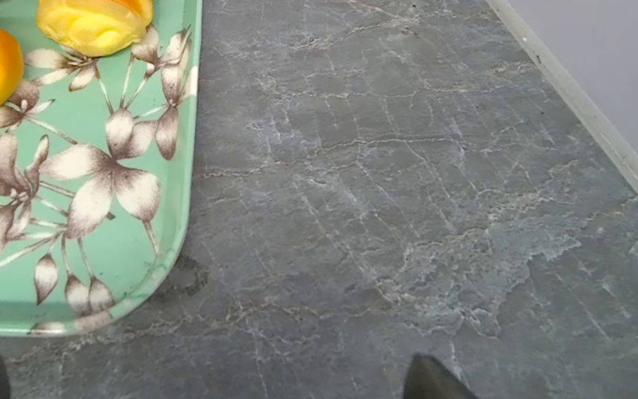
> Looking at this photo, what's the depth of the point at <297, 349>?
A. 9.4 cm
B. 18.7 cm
B. 18.7 cm
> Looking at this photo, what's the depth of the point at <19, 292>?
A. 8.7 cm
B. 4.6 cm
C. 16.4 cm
C. 16.4 cm
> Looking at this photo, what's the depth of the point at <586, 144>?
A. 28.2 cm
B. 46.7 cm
A. 28.2 cm
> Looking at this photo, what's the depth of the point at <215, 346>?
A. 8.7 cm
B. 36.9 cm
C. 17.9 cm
C. 17.9 cm
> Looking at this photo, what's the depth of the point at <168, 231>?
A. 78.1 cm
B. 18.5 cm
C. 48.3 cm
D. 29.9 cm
B. 18.5 cm
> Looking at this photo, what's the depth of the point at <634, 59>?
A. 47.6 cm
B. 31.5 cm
B. 31.5 cm
